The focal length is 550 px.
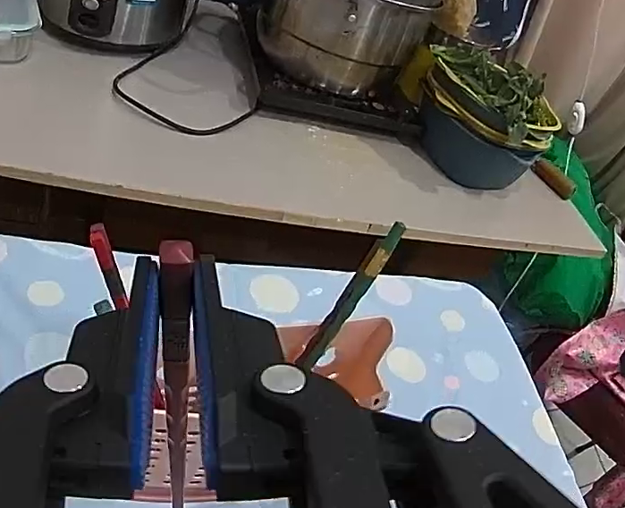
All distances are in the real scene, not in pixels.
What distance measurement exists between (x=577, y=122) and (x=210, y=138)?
0.684 meters

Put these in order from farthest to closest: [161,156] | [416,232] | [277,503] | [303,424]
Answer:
[416,232]
[161,156]
[277,503]
[303,424]

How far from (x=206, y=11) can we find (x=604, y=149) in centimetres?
109.0

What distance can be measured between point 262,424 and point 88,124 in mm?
634

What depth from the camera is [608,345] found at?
106.8 centimetres

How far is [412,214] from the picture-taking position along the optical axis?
0.741 m

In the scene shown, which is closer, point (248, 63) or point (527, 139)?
point (527, 139)

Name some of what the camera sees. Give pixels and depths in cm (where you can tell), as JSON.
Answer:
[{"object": "grey counter", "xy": [85, 121], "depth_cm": 62.3}, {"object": "dark red chopstick", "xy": [176, 407]}, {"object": "pink slotted utensil holder", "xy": [340, 349], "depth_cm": 40.7}]

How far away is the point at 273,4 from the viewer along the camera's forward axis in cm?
75.9

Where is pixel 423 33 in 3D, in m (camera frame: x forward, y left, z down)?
(0.797, -0.184, -0.328)

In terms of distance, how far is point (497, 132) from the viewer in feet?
2.464

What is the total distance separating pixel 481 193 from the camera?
33.76 inches

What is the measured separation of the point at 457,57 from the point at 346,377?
58.8cm

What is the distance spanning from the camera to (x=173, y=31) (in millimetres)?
813

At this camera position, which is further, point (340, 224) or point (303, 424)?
point (340, 224)

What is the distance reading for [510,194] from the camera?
0.889 m

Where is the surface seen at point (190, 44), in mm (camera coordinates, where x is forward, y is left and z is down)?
(885, 207, -362)

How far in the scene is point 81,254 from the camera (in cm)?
52.9
